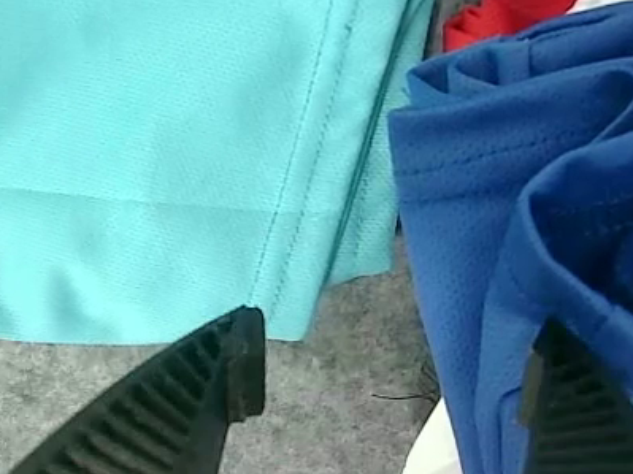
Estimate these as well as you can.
**Question:** How far off is the blue shirt @ column 617, row 151 from point column 45, row 210? No need to be exact.
**Answer:** about 6 inches

**Question:** I'd like to know the distance between point column 597, row 124 and point column 135, row 257. No need to be exact.
**Answer:** about 6 inches

**Question:** Depth ordering question: point column 597, row 124 in front of point column 45, row 210 relative to the camera? Return a boolean.
**Answer:** true

**Question:** What's the distance to the blue shirt @ column 617, row 151 from the camera position? No need to be exact.
**Answer:** about 5 inches

**Question:** Could you estimate how far point column 197, row 2 is from the camera? No need to be exact.
**Answer:** about 8 inches

**Question:** depth from camera for point column 135, row 257
No need to be exact.
**Answer:** about 9 inches

